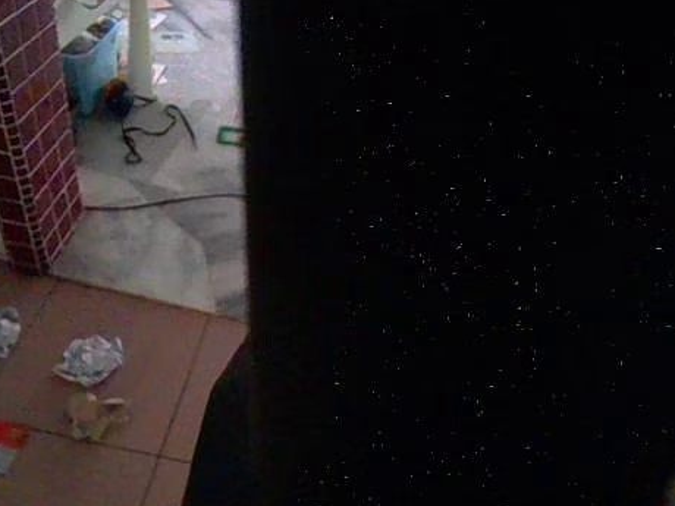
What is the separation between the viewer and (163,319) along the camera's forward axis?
1.074m

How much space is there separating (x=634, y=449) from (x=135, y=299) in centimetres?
110.2

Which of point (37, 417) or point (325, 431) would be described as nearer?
point (325, 431)

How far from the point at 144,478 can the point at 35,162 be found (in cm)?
52.6

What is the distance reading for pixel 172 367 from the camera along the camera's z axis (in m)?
1.010

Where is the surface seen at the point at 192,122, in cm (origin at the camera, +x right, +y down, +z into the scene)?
(-37.2, -33.4, 150.4)

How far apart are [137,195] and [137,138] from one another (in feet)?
0.694

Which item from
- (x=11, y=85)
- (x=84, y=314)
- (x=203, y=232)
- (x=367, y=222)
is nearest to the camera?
(x=367, y=222)

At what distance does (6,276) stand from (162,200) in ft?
1.126

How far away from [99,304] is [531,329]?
3.632 ft

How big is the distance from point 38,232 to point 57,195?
8.0cm

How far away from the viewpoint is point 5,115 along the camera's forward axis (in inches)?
33.29

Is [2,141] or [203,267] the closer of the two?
[2,141]

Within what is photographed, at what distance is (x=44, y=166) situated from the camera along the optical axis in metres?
0.991

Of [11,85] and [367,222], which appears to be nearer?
[367,222]

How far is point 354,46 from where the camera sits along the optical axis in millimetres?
52

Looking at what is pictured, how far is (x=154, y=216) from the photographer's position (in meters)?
1.245

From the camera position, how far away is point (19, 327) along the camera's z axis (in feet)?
3.252

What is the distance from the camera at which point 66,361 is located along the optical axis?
969mm

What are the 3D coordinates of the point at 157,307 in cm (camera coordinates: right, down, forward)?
(-33.0, 9.8, 108.9)

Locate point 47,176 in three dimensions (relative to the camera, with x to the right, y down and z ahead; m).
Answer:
(-0.499, -0.131, 1.005)

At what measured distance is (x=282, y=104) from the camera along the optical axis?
0.175 feet

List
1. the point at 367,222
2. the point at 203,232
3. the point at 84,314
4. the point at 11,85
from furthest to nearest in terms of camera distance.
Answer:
the point at 203,232, the point at 84,314, the point at 11,85, the point at 367,222
